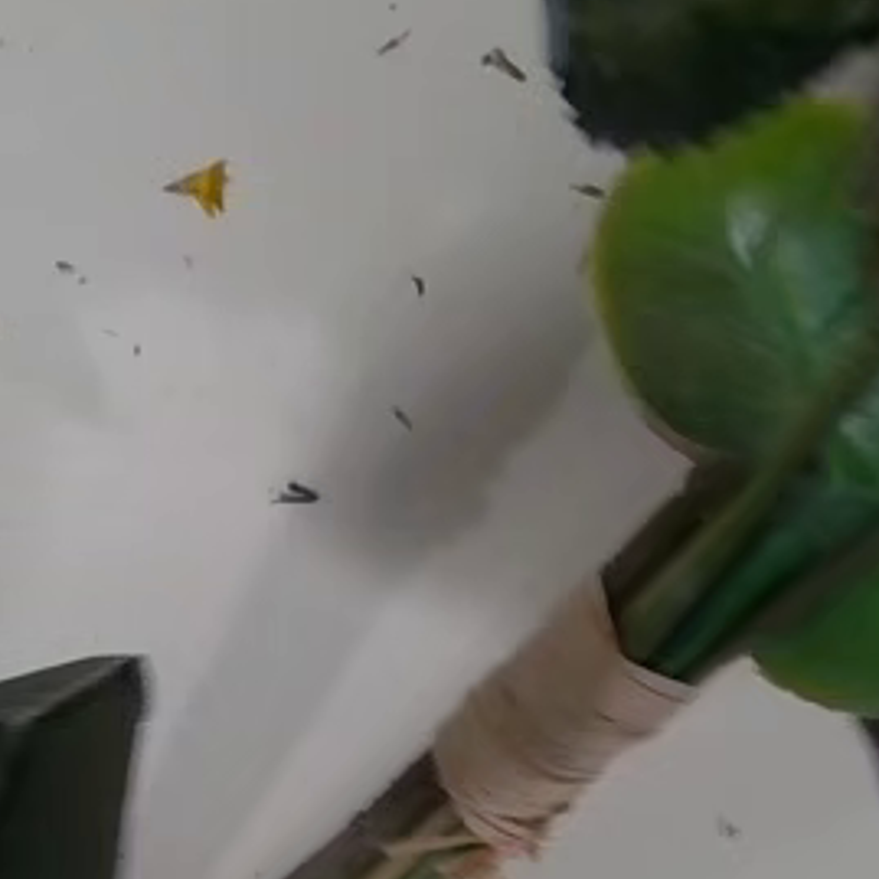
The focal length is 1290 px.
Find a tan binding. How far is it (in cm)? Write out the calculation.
Location: (550, 720)
Opposite edges: (484, 679), (587, 788)
Apparent size = √((587 − 484)² + (788 − 679)²) = 150 px
Physical size ≈ 1.2 cm
Distance from the camera = focal length × physical size / apparent size = 1290 × 1.2 / 150 = 10.3 cm
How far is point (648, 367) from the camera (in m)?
0.086
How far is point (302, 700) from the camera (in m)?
0.147
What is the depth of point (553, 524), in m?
0.131
